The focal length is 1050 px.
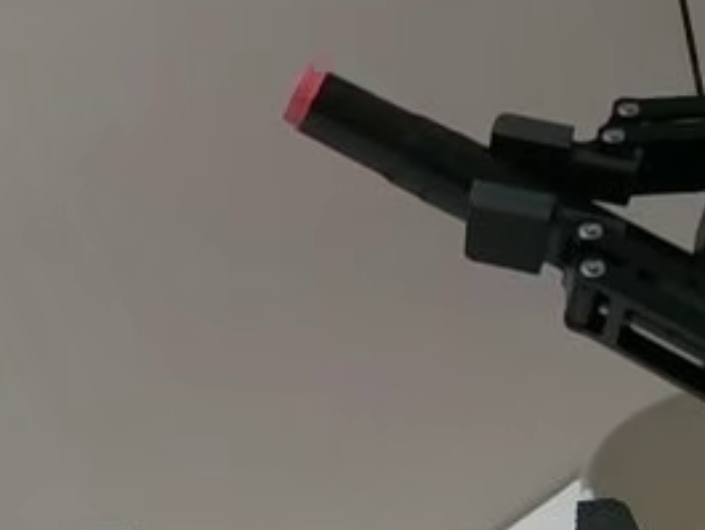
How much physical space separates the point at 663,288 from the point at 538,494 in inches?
10.46

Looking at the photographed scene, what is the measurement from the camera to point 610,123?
0.234 metres

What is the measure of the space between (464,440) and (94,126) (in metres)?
0.198

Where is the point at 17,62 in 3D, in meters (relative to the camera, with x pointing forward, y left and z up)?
(0.308, 0.101, 0.061)

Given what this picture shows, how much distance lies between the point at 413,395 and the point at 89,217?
149mm

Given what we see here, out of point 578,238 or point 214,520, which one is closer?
point 578,238

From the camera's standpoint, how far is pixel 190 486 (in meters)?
0.364

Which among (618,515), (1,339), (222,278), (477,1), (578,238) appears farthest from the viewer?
(477,1)

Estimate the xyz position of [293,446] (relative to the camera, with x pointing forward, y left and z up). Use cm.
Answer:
(38.4, 2.1, -6.5)

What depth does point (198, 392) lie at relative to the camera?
1.179 feet

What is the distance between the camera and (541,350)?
1.448 feet

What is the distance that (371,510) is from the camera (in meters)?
0.407

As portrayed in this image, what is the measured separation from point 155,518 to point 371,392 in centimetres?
9.2

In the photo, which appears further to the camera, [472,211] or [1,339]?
[1,339]

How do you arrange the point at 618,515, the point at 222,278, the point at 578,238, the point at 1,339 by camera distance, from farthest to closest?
the point at 222,278, the point at 1,339, the point at 578,238, the point at 618,515

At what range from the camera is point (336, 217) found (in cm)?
37.7

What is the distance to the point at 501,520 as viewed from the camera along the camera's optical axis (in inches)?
17.51

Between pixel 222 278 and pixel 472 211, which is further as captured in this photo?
pixel 222 278

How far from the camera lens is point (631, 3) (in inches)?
17.21

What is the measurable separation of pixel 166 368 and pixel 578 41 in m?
0.212

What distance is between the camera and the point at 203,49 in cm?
33.9

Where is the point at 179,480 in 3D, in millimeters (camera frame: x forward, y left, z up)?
(361, 59, -73)

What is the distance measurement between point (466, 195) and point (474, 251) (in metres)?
0.012
